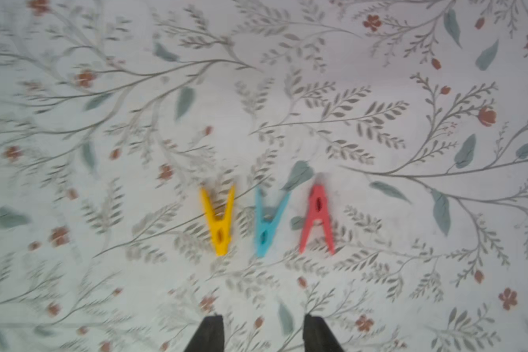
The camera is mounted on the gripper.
Prompt: Which one, the red clothespin at (319, 201) or the yellow clothespin at (219, 225), is not the leftmost of the two?
Response: The red clothespin

Prompt: Rotate the picture so its right edge becomes the top. Is the red clothespin at (319, 201) now above or below the yellow clothespin at (219, 225)?
Response: Above

